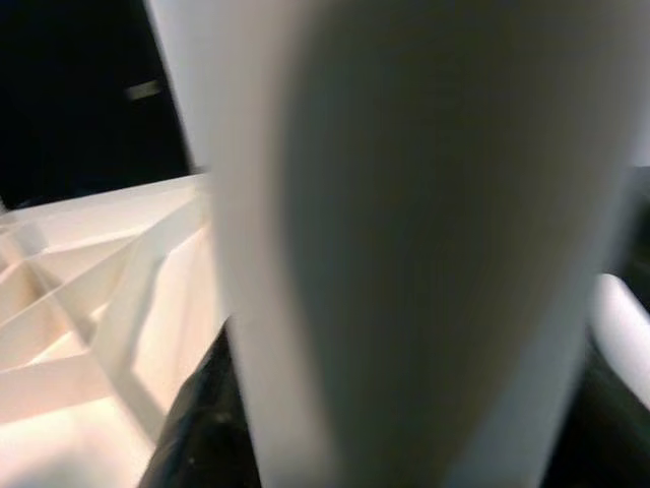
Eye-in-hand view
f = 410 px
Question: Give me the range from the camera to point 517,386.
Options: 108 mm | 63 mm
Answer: 63 mm

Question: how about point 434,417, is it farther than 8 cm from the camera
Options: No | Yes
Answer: No

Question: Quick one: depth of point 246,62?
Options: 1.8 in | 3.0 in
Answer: 1.8 in

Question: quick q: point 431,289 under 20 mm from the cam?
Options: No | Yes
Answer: No

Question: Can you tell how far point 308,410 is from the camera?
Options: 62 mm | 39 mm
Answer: 62 mm

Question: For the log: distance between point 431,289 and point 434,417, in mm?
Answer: 22 mm

